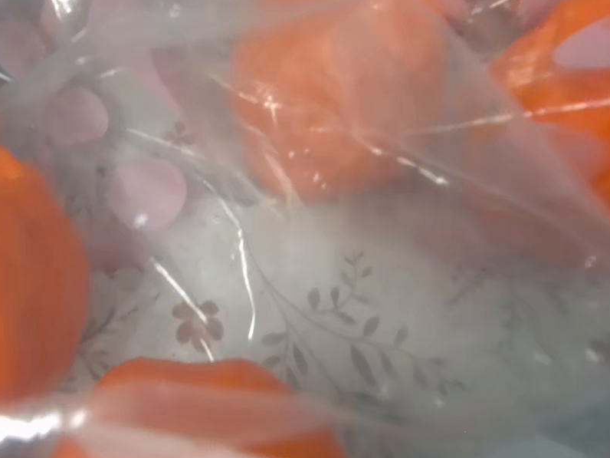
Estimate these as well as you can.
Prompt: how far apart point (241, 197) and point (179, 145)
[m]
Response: 0.029 metres

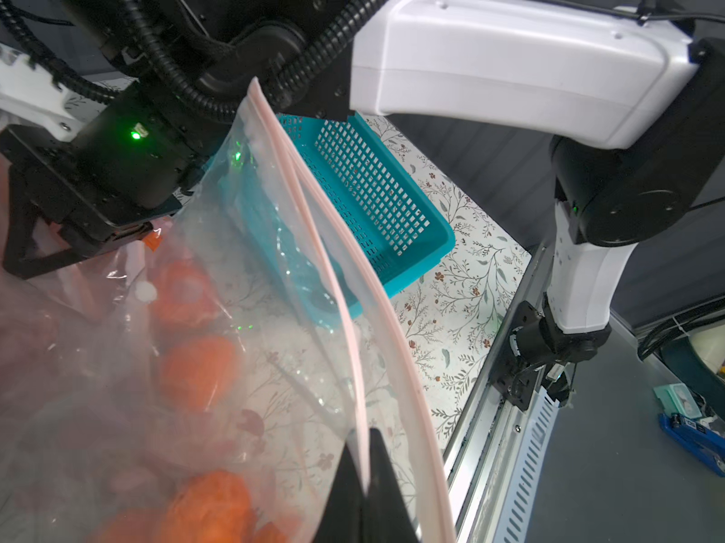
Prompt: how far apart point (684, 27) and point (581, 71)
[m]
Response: 0.086 metres

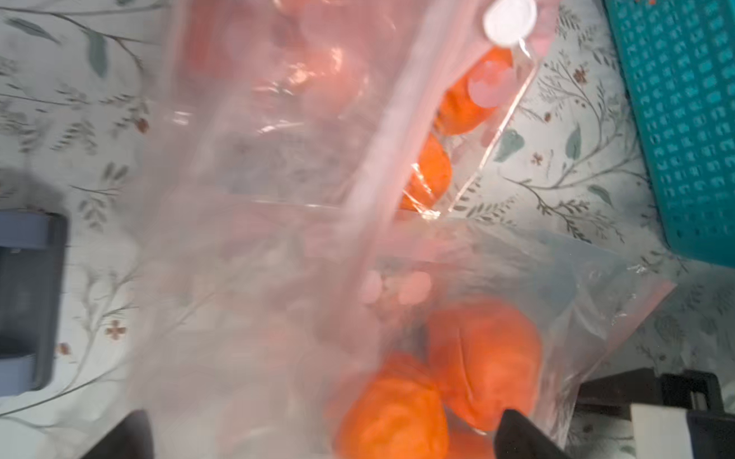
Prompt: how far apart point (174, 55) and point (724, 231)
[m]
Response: 0.414 metres

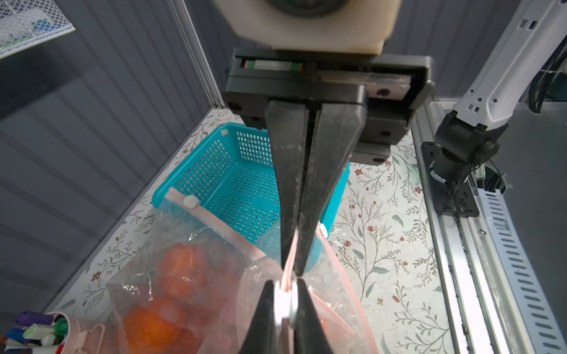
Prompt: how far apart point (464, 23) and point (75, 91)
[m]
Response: 0.917 metres

